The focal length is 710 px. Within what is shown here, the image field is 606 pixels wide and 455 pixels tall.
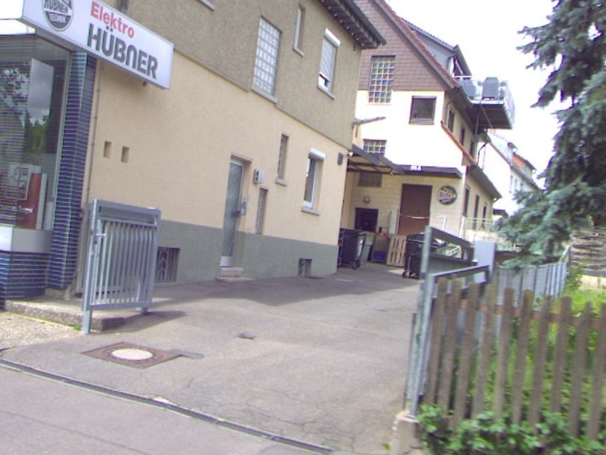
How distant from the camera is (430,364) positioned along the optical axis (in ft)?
17.0

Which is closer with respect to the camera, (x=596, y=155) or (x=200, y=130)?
(x=596, y=155)

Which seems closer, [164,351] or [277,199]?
[164,351]

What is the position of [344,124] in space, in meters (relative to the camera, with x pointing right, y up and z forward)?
(1.13, 2.80, 20.60)

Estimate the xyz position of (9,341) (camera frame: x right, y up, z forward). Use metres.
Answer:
(-3.11, -1.16, 7.23)

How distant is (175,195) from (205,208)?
44.4 inches

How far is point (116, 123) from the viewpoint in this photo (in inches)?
416

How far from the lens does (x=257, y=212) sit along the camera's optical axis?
1579 cm

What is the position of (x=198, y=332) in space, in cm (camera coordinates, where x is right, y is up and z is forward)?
(-133, -128, 891)

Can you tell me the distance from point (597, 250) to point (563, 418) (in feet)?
76.6

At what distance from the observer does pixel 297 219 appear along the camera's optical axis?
1791cm

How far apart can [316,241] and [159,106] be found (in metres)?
8.63

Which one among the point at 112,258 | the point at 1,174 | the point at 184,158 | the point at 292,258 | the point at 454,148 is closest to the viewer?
the point at 112,258

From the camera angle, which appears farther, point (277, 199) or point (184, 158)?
point (277, 199)

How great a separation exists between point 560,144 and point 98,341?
16.8ft

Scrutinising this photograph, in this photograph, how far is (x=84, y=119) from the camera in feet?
32.3

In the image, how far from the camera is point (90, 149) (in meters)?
10.0

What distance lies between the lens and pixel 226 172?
14131 mm

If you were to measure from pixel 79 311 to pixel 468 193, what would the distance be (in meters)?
26.8

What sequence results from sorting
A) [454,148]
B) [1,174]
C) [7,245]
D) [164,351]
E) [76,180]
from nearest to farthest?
1. [164,351]
2. [7,245]
3. [76,180]
4. [1,174]
5. [454,148]

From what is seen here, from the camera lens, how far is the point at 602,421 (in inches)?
186

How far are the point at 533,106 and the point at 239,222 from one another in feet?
28.0

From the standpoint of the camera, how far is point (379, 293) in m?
17.1
